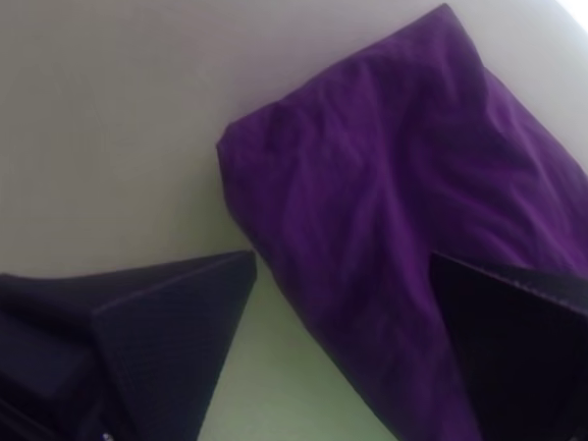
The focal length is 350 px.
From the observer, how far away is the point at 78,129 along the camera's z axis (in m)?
0.181

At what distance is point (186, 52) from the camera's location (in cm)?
19.8

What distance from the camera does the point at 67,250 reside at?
166mm

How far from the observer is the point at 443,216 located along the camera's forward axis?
0.134 metres

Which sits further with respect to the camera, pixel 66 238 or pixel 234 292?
pixel 66 238

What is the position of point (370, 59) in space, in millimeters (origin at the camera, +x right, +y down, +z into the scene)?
(35, -77, 152)

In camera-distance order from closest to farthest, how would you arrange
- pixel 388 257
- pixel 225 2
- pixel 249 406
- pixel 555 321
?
1. pixel 555 321
2. pixel 388 257
3. pixel 249 406
4. pixel 225 2

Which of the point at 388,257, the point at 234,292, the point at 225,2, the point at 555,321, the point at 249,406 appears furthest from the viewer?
the point at 225,2

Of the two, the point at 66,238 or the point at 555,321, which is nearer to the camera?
the point at 555,321

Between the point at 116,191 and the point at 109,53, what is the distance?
0.100m

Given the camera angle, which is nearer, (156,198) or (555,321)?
(555,321)

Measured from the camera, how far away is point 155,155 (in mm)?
181

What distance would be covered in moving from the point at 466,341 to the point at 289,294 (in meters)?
0.073

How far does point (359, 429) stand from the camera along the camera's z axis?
0.509ft

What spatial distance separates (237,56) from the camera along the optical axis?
199 millimetres

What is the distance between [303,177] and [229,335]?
2.70 inches

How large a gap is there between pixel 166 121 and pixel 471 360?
0.185 m

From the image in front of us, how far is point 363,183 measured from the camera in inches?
5.52

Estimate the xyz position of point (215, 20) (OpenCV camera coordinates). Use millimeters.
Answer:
(-58, -131, 205)

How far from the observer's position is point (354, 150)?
144mm

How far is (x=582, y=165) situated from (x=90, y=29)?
0.390 metres

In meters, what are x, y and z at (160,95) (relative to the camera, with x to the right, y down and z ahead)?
(-0.082, -0.071, 0.189)

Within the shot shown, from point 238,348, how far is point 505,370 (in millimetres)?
127
